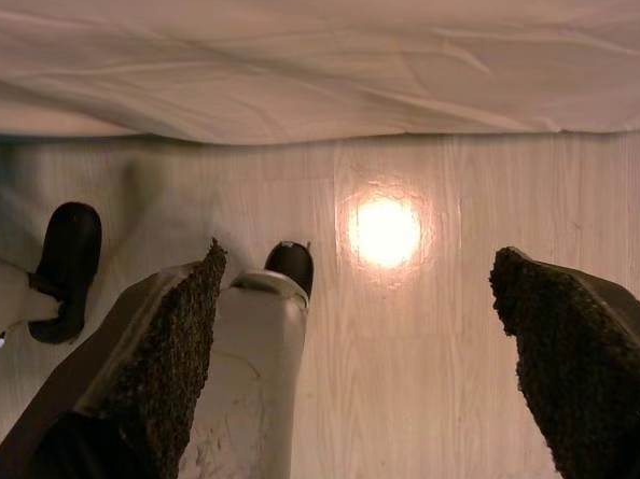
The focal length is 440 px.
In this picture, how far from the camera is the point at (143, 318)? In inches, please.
2.8
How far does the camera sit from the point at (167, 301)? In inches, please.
3.0
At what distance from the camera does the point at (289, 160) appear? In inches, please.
24.7
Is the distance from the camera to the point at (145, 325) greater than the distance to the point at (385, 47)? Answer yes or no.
No
